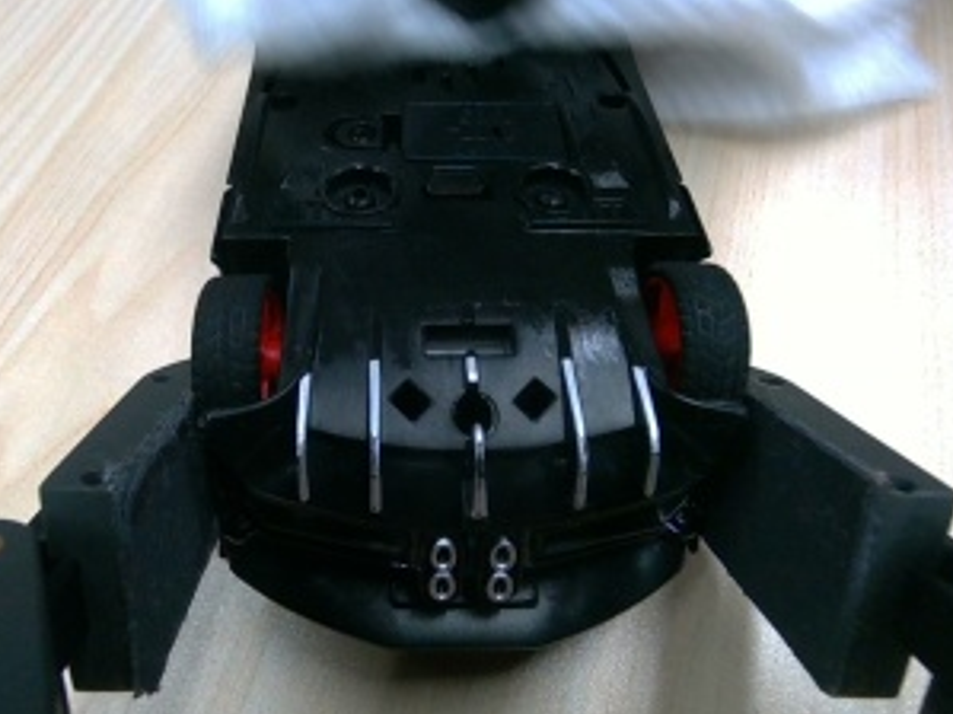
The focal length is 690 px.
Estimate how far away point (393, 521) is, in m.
0.073
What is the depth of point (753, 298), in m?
0.123
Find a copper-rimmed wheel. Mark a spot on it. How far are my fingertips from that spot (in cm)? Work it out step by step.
Where the fingertips would meet: at (454, 400), depth: about 11.4 cm
Copper-rimmed wheel: at (693, 298), depth: about 7.7 cm
Forward = object depth - fingertip depth = 7.7 - 11.4 = -3.7 cm
Right of the fingertips: about 2.4 cm
Down from the fingertips: about -1.4 cm
Straight-line distance = sqrt(forward^2 + right^2 + down^2) = sqrt((-3.7)^2 + 2.4^2 + (-1.4)^2) = 4.6 cm
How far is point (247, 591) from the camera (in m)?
0.112
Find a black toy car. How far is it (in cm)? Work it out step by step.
Position in the image: (473, 326)
Opposite edges: (191, 363), (746, 342)
Size in pixels = sqrt((746 - 191)^2 + (363 - 342)^2) = 555 px
Physical size: about 6.1 cm
Distance = focal length * physical size / size in pixels = 690 * 6.1 / 555 = 7.6 cm
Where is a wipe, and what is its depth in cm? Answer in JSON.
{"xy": [772, 49], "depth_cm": 13.3}
